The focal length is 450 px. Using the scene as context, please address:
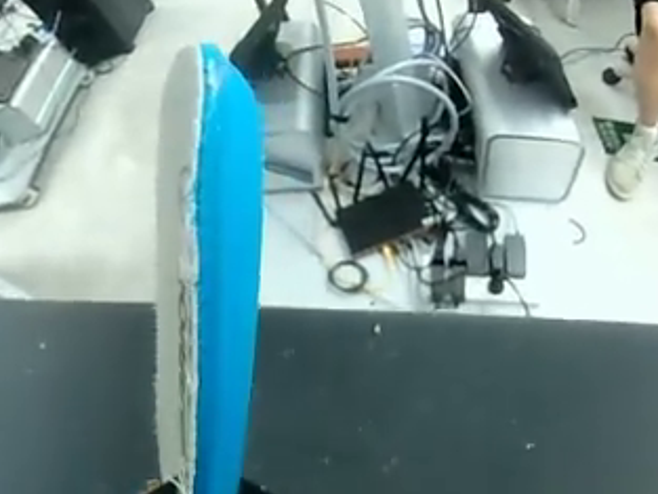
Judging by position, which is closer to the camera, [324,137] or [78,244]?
[324,137]

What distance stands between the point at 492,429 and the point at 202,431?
0.530 ft

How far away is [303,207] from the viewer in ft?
3.48

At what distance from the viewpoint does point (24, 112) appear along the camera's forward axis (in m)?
1.40

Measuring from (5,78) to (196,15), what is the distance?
0.91 meters

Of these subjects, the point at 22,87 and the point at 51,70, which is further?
the point at 51,70

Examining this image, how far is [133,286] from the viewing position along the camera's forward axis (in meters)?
1.16

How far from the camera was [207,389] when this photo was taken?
7.8 cm

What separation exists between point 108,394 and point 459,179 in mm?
912

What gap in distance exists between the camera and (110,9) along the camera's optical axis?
1.66 m

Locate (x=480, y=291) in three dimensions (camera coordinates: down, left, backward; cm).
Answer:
(7.7, -30.9, -86.0)

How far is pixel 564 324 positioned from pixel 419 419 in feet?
0.30

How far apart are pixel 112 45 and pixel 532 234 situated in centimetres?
187.9

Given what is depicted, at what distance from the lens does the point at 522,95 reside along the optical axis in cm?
83.0

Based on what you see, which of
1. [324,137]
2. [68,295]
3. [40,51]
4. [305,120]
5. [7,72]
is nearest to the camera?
[305,120]

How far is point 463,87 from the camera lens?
86.5 centimetres

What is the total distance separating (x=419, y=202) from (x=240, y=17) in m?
1.30

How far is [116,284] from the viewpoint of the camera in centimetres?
118.0

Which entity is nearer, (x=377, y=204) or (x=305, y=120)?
(x=305, y=120)

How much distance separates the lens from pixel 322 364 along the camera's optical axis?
22.1 centimetres

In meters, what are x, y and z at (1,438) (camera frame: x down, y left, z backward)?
(0.133, 0.231, -0.231)

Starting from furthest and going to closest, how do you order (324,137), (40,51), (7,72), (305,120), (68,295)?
1. (40,51)
2. (7,72)
3. (68,295)
4. (324,137)
5. (305,120)

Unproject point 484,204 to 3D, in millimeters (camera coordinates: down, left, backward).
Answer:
(-103, -355, -964)
